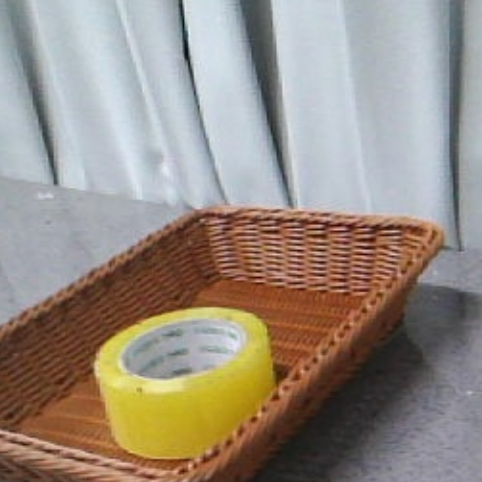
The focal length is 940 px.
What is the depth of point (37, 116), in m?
1.092
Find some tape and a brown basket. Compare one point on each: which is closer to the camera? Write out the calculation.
Tape: at (160, 363), depth ≈ 62.3 cm
Brown basket: at (327, 277), depth ≈ 75.6 cm
Compare the depths: 62.3 < 75.6
Closer: tape
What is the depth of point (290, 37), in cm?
81.0
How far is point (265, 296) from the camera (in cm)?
76.6
